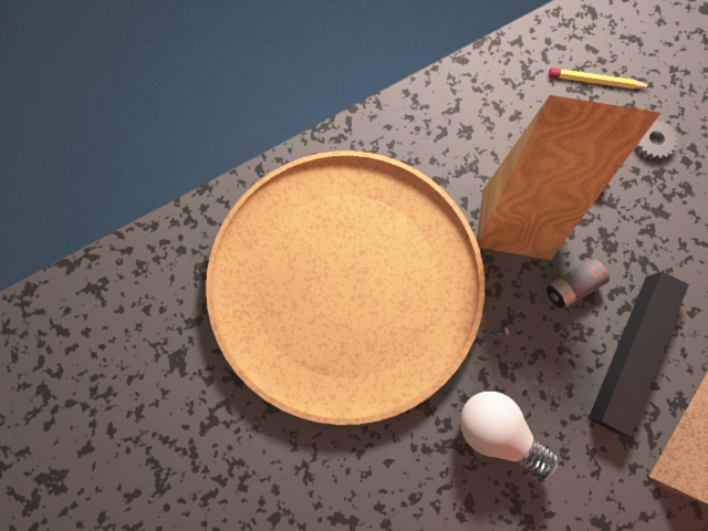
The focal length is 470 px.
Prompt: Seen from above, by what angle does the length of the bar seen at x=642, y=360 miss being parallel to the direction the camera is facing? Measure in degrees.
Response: approx. 28°

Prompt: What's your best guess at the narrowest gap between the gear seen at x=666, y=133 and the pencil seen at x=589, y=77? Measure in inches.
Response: approx. 1.6 in

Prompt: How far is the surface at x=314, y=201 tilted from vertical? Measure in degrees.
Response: approx. 86°

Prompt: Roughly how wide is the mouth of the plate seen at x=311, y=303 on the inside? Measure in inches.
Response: approx. 9.6 in

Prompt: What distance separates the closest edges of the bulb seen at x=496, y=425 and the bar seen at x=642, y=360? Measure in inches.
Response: approx. 2.0 in

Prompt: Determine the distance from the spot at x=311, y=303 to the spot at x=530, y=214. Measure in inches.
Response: approx. 8.4 in

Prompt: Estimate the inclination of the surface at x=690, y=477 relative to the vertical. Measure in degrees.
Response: approx. 17°

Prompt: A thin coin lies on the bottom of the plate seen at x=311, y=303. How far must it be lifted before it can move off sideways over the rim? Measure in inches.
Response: approx. 0.7 in

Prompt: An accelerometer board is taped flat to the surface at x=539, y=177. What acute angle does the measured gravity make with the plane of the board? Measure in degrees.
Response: approx. 20°

